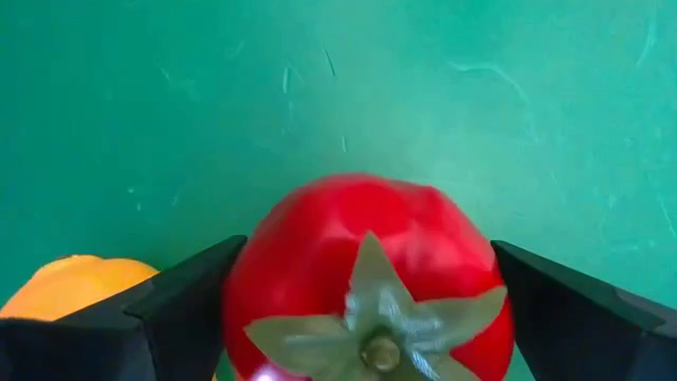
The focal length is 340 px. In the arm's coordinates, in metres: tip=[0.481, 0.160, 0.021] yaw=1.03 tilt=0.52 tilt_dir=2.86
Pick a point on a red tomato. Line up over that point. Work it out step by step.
Red tomato: at (369, 279)
Where the gripper would land: (371, 251)
Gap right in the picture ≈ 0.002 m
Gap up in the picture ≈ -0.003 m
Picture right, in the arm's axes = (cos(yaw), sin(yaw)) = (cos(1.03), sin(1.03)) = (0.515, 0.857)
Picture up, in the arm's axes = (-sin(yaw), cos(yaw)) = (-0.857, 0.515)
Move = gap right × picture right + gap up × picture up = 0.002 × (0.515, 0.857) + (-0.003) × (-0.857, 0.515) = (0.004, 0.000) m
Goal = tip + move = (0.481, 0.160) + (0.004, 0.000) = (0.485, 0.160) m
Length of the move = √(0.004² + 0.000²) = 0.004 m
Lined up already (within 0.02 m)? 0.004 < 0.02, so yes
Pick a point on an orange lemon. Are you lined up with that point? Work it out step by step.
Orange lemon: at (74, 285)
Where the gripper would land: (371, 251)
Gap right in the picture ≈ -0.080 m
Gap up in the picture ≈ -0.008 m
Picture right, in the arm's axes = (cos(yaw), sin(yaw)) = (cos(1.03), sin(1.03)) = (0.515, 0.857)
Picture up, in the arm's axes = (-sin(yaw), cos(yaw)) = (-0.857, 0.515)
Move = gap right × picture right + gap up × picture up = -0.080 × (0.515, 0.857) + (-0.008) × (-0.857, 0.515) = (-0.034, -0.073) m
Goal = tip + move = (0.481, 0.160) + (-0.034, -0.073) = (0.447, 0.087) m
Length of the move = √((-0.034)² + (-0.073)²) = 0.081 m
Lined up (within 0.02 m)? 0.081 ≥ 0.02, so no
